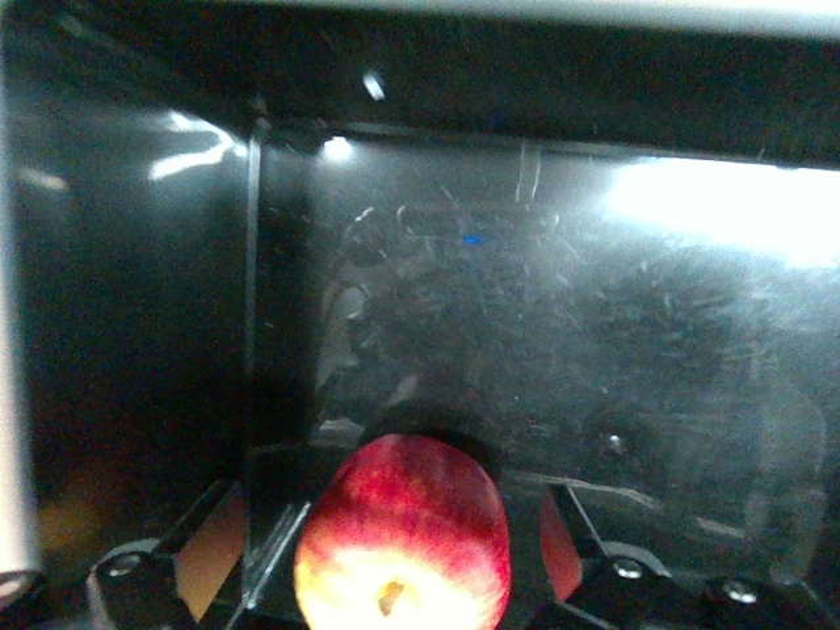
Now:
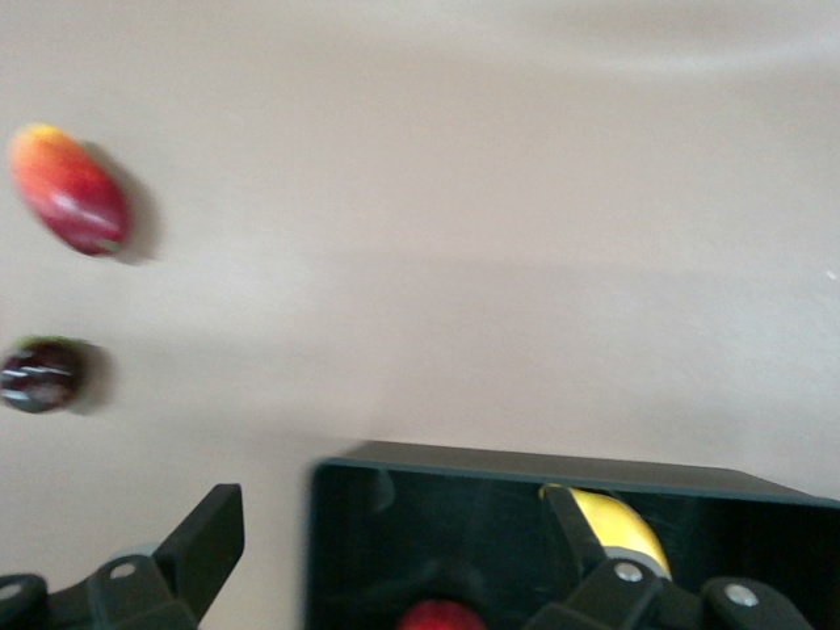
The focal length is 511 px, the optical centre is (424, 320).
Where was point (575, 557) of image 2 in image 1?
on the gripper
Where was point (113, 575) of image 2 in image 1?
on the gripper
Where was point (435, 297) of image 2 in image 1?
out of view
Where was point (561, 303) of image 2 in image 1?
out of view
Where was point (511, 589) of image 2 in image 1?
[568, 442]
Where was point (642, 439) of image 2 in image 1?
out of view
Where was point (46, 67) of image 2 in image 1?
out of view
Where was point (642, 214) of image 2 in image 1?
out of view
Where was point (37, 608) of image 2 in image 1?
on the gripper
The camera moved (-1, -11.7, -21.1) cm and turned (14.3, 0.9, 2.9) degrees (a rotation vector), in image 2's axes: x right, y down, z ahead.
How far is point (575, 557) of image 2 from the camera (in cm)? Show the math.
Match in image 1: it moves with the camera, so can't triangulate
Estimated depth ≈ 11.6 cm
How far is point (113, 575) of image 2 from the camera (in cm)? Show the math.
Match in image 1: it moves with the camera, so can't triangulate
Estimated depth ≈ 10.2 cm
